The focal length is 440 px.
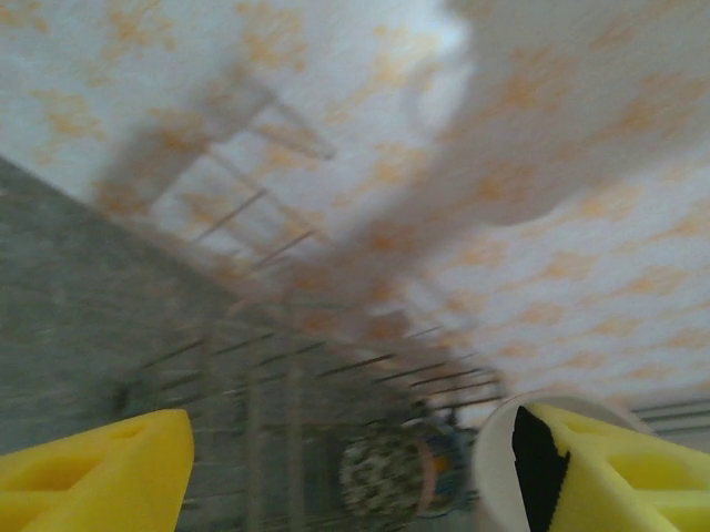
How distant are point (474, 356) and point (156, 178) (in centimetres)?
47.6

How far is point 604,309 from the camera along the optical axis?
51.0cm

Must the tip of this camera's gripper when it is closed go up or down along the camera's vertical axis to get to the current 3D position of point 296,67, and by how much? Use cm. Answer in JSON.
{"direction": "up", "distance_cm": 18.1}

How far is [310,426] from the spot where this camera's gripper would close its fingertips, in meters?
0.51

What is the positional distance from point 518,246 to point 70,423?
1.470ft

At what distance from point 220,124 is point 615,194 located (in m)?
0.34

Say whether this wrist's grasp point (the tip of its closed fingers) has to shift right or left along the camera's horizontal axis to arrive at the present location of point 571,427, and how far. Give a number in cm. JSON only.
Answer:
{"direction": "right", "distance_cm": 4.0}

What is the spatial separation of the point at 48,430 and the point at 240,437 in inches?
7.49

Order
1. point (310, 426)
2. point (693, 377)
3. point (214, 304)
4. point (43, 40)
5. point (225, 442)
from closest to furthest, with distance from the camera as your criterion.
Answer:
point (43, 40) < point (225, 442) < point (214, 304) < point (310, 426) < point (693, 377)

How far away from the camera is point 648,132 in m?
0.33

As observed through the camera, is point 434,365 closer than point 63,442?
No

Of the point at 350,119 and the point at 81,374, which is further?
the point at 81,374

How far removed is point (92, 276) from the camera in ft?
1.42

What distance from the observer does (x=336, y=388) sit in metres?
0.63

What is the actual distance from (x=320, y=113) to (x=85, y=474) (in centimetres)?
31.7

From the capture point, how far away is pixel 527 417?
88 millimetres

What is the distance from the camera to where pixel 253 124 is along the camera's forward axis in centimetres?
36.1

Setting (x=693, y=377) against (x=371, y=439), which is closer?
(x=371, y=439)

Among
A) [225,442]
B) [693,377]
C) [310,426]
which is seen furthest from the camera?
[693,377]

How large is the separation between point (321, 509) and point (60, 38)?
54.5 centimetres

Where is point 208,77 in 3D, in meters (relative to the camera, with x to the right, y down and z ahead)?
(-0.108, -0.145, 0.331)

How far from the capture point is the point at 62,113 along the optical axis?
0.37m

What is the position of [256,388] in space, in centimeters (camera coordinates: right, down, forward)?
(-11.3, 14.8, 53.0)

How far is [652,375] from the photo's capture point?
61.8cm

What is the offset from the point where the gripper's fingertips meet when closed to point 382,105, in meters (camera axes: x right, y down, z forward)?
(0.024, -0.159, 0.242)

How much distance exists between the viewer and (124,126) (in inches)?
14.80

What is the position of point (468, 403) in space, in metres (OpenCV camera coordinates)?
(0.208, 0.240, 0.761)
